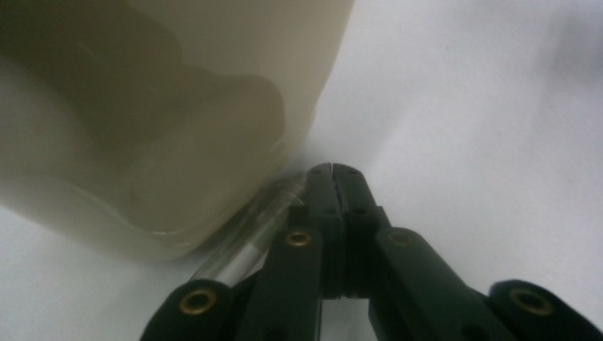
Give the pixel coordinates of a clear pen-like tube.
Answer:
(249, 237)

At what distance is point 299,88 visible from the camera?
13.5 centimetres

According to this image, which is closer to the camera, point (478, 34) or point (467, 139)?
point (467, 139)

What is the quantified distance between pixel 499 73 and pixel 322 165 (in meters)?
0.130

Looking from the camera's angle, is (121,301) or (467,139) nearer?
(121,301)

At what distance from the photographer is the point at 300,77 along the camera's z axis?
14.0 centimetres

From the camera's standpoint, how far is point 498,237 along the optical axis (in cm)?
11.9

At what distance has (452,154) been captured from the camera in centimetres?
13.5

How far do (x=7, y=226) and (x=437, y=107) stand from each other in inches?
6.68

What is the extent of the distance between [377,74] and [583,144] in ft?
0.356

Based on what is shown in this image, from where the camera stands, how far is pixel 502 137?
0.146 metres

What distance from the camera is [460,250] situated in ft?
0.373

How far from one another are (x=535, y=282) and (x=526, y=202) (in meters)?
0.034

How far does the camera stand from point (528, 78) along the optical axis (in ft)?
0.558

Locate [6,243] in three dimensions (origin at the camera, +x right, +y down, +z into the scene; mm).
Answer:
(-87, 21, 90)

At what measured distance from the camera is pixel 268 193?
0.329ft

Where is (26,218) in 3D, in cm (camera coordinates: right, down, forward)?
(-8.4, 1.4, 9.4)

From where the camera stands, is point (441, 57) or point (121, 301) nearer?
point (121, 301)
